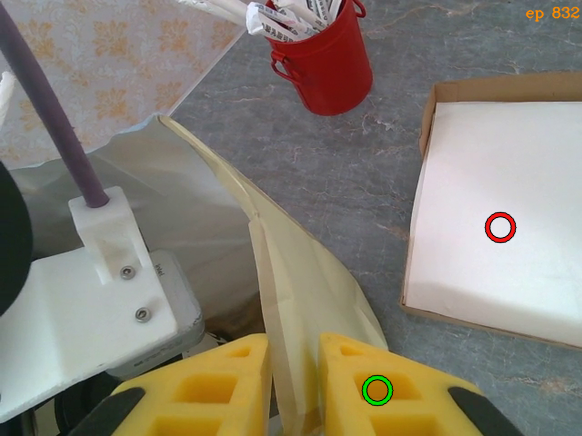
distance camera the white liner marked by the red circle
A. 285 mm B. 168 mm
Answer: A
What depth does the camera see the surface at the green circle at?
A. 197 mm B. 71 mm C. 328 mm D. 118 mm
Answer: B
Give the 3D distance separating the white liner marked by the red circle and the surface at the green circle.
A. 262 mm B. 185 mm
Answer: A
